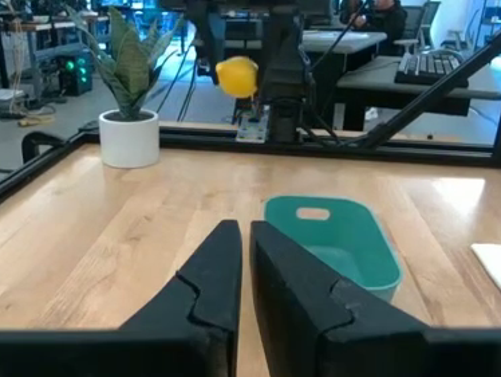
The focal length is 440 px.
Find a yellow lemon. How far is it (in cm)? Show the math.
Location: (239, 69)
Opposite edges: (237, 57), (237, 97)
Size in the image = 97 - 57 = 40 px
True size ≈ 4.2 cm
Depth = focal length · true size / size in the image = 440 · 4.2 / 40 = 46.2 cm
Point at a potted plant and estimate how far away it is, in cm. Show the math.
Location: (129, 69)
Opposite edges: (104, 161), (124, 18)
Size in the image = √((124 - 104)² + (161 - 18)²) = 144 px
True size ≈ 22.1 cm
Depth = focal length · true size / size in the image = 440 · 22.1 / 144 = 67.5 cm
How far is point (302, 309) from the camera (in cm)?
6.6
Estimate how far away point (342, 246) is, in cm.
44.7
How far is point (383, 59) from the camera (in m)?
1.398
